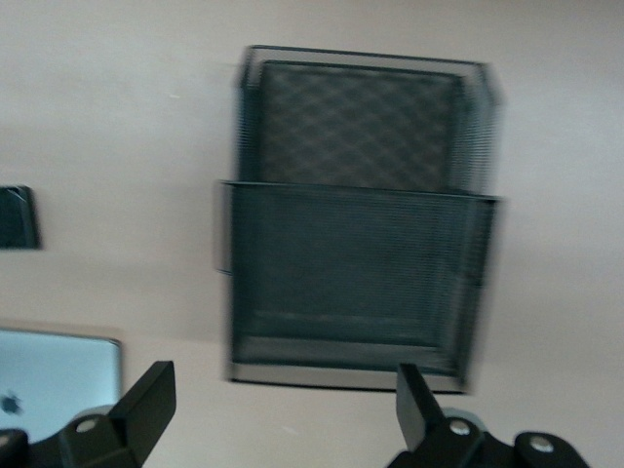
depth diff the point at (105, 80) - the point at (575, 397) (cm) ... -8.7
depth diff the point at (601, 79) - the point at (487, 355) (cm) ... -7.6
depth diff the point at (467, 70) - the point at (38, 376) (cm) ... -8.3
